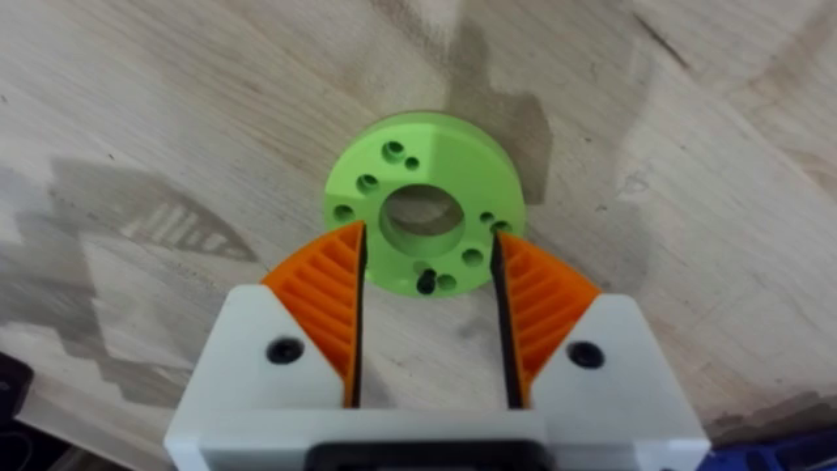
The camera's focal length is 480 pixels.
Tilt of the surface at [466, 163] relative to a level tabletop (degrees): 2°
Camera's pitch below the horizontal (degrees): 58°
